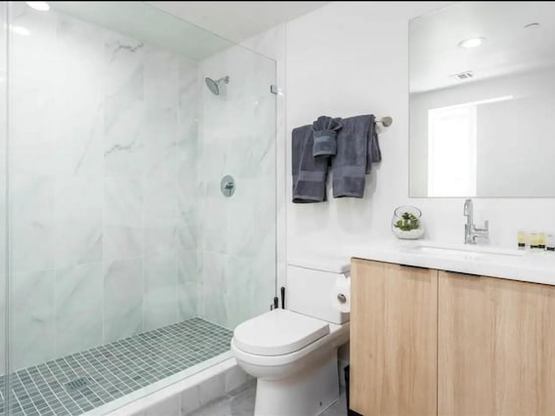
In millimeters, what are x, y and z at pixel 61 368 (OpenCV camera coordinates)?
(-1192, 884, 1838)

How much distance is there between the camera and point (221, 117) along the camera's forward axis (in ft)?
7.40

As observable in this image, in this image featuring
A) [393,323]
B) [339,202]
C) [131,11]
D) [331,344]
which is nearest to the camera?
[131,11]

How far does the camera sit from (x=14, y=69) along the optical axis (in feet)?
4.79

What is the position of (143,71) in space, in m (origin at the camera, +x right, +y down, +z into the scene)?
(-0.78, -0.79, 1.95)

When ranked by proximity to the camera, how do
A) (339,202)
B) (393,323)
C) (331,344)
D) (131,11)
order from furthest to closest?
(339,202)
(331,344)
(393,323)
(131,11)

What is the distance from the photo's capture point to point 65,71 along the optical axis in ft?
5.96

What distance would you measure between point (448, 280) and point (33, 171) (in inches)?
81.3

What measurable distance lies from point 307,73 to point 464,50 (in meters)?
1.06

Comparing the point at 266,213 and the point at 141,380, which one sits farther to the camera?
the point at 266,213

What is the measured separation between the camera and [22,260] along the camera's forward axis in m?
1.76

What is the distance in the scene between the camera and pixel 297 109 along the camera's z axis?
2152 millimetres

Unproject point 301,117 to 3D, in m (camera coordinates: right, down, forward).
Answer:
(0.15, -0.56, 2.14)

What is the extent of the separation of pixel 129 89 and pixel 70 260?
107cm

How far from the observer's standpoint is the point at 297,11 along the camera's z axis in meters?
0.45

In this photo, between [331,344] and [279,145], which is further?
[279,145]

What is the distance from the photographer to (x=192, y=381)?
5.49 feet

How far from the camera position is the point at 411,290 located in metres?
1.30

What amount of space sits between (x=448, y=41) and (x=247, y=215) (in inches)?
60.7

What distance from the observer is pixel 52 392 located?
1635mm

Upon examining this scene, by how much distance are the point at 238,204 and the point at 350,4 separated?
1873 mm

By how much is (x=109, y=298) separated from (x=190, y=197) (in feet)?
2.70
